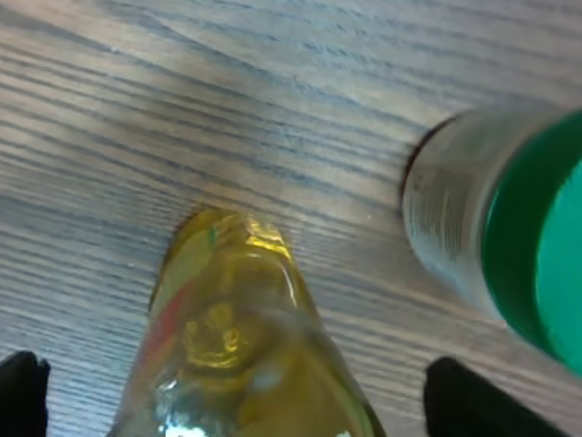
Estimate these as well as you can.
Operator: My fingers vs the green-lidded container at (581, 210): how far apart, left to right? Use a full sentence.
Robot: The lateral shift required before the jaws line up with the green-lidded container is 6.8 cm right.
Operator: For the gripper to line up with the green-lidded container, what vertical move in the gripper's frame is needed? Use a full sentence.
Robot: Measured in the wrist cam image, the green-lidded container's vertical distance from the end effector's aim line is 2.5 cm up.
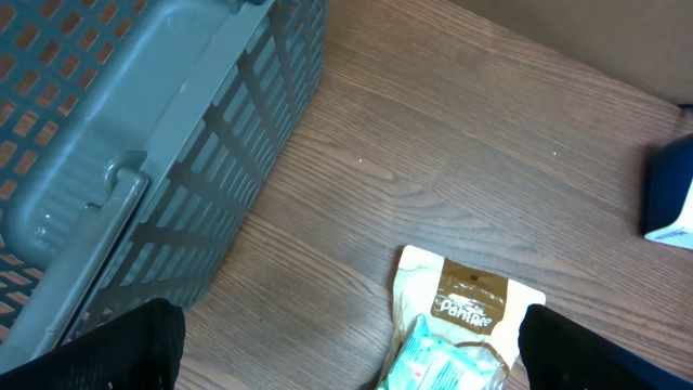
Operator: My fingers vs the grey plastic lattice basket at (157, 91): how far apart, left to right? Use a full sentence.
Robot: The lateral shift required before the jaws line up with the grey plastic lattice basket is 22.8 cm left.
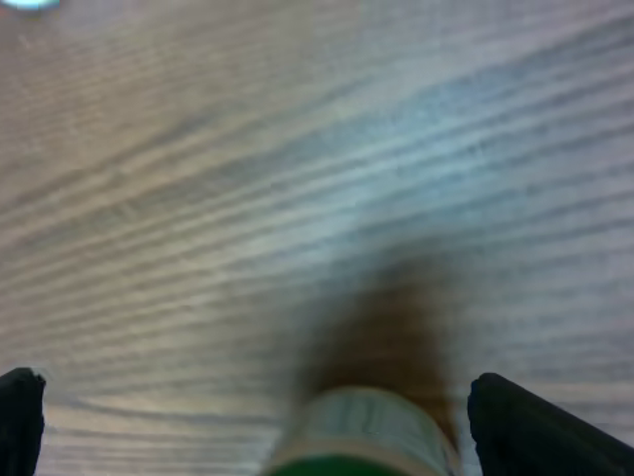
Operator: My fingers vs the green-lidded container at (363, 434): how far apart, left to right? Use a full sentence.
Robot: The lateral shift required before the jaws line up with the green-lidded container is 2.6 cm right.
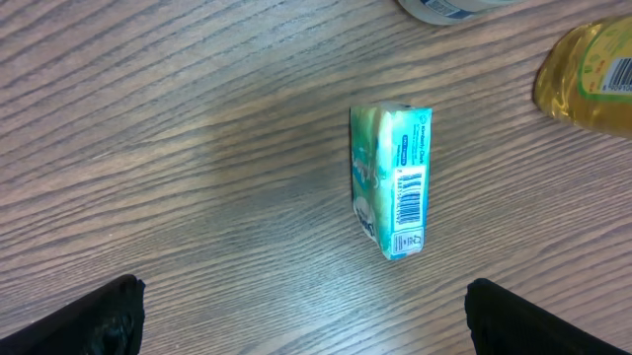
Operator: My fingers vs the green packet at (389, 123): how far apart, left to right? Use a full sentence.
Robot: The lateral shift required before the jaws line up with the green packet is 3.4 cm right.
